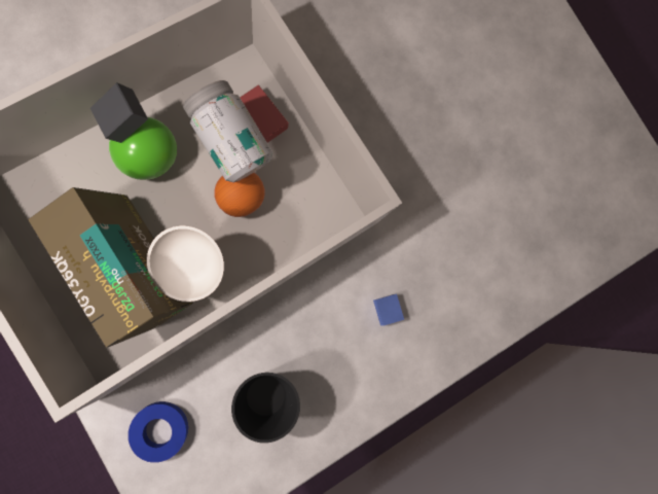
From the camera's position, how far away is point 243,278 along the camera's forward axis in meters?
0.609

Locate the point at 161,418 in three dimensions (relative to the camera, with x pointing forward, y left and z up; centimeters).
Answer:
(55.9, 19.1, -19.6)

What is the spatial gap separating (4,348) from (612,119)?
133.5 cm

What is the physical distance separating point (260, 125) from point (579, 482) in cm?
69.8

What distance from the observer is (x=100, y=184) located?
0.601m

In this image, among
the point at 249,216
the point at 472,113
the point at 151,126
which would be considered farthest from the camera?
the point at 472,113

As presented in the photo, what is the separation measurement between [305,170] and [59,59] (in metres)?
0.341

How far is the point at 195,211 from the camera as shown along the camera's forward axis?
612 mm

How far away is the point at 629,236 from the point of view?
0.690 meters

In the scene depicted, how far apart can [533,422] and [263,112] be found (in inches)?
31.52

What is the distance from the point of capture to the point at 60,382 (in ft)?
1.597

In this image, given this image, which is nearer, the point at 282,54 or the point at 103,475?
the point at 282,54

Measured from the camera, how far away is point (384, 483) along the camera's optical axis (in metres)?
1.085

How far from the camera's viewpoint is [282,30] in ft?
1.756

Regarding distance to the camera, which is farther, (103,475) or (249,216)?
(103,475)

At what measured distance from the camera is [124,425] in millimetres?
571

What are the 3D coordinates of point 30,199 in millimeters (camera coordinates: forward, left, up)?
(588, 359, 58)

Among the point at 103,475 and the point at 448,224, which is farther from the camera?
the point at 103,475

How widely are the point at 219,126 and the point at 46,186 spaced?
250mm

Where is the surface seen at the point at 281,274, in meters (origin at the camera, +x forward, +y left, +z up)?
(0.499, 0.049, -0.028)

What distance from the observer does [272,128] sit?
0.619 meters

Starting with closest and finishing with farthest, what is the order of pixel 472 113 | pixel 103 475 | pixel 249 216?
pixel 249 216 → pixel 472 113 → pixel 103 475

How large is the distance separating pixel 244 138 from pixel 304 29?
0.247 metres
